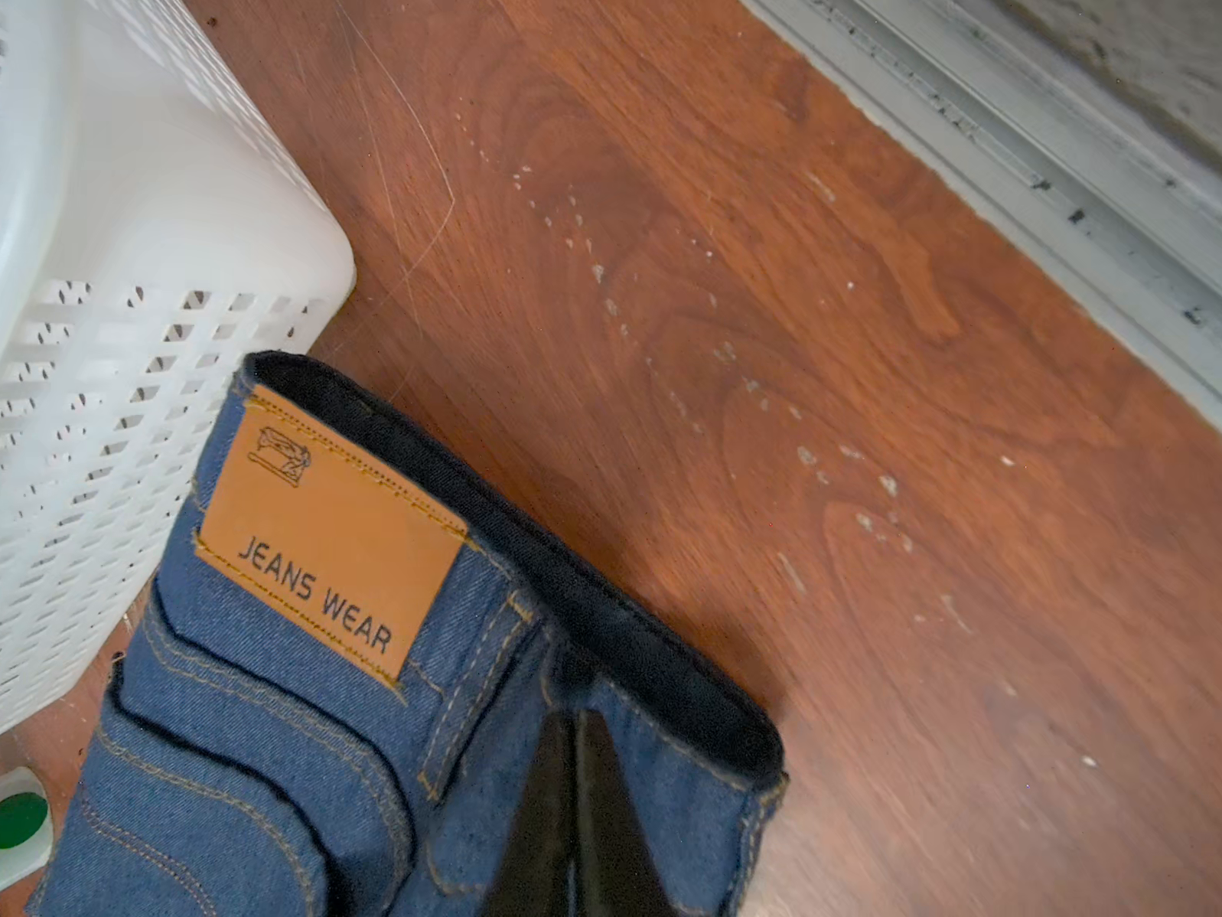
<question>If this photo were printed across a two-page spread, which page would the small tan tag at pixel x=323, y=529 be on, left or right?
A: left B: right</question>
<answer>A</answer>
<question>Which image direction, right or left, takes a centred tool toward the small tan tag at pixel x=323, y=529?
A: right B: left</question>
<answer>B</answer>
